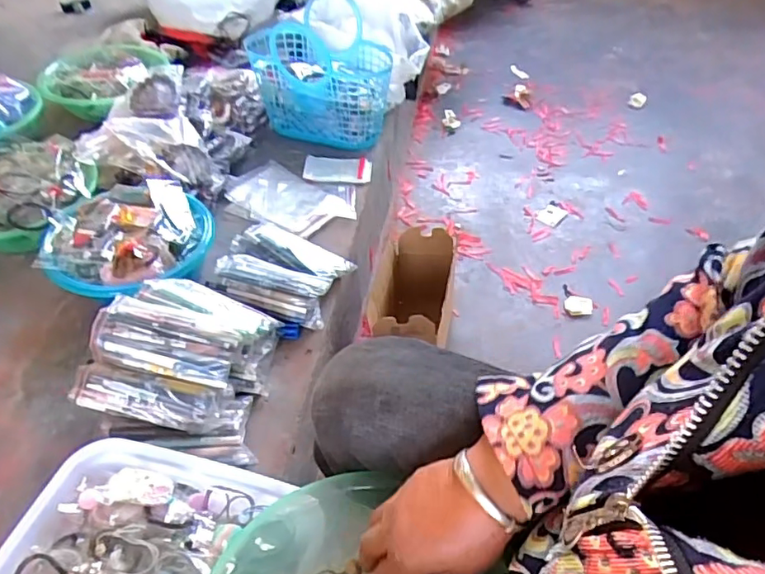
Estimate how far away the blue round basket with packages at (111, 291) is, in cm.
82.9
